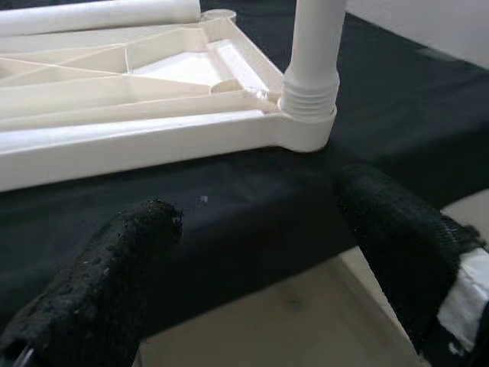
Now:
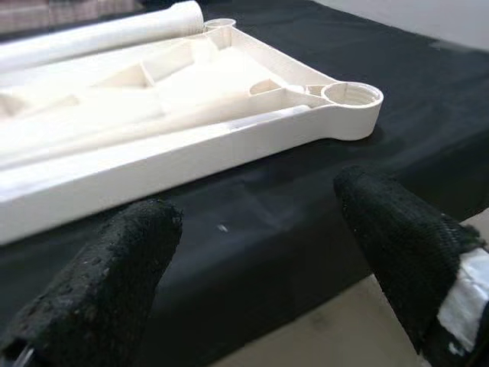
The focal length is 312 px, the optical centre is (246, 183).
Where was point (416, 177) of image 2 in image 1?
hidden
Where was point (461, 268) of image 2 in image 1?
on the gripper
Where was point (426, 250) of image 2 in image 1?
on the gripper
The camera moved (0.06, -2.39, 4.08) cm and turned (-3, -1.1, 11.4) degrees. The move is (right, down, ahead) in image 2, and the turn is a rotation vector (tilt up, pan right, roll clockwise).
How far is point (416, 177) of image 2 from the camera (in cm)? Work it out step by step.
In image 1: hidden, so can't triangulate
Depth by eye ≈ 24.5 cm
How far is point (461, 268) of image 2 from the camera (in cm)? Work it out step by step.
In image 1: it moves with the camera, so can't triangulate
Depth by eye ≈ 5.7 cm
